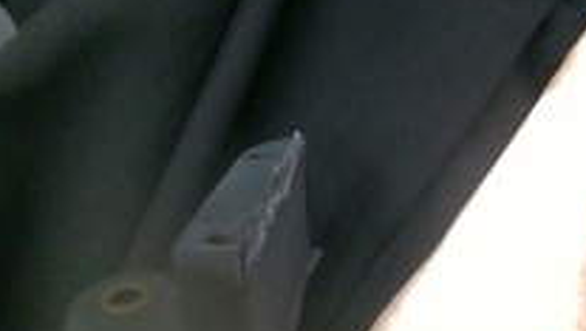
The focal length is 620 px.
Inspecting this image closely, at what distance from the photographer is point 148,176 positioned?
15.2 cm

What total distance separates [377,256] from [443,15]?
64 mm

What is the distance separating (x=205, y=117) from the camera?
0.150 metres

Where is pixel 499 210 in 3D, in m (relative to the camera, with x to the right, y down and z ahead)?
(0.042, 0.009, 0.120)

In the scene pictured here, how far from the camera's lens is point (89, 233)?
147mm

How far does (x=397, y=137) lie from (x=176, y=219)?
0.170 ft

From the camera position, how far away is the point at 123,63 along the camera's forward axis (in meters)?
0.145

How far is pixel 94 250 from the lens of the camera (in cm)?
14.6

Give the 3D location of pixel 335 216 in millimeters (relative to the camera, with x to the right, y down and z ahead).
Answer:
(10, 11, 132)

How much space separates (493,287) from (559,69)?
50mm

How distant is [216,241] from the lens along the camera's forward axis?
7.3 cm

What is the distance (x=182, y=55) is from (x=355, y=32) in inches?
1.65

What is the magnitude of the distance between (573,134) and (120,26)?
10.3 centimetres

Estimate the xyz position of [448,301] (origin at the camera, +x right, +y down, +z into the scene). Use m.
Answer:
(0.032, 0.028, 0.124)

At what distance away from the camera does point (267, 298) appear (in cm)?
7.8

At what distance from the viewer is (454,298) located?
0.124 m

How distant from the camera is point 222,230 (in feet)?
0.243

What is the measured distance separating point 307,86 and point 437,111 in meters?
0.036
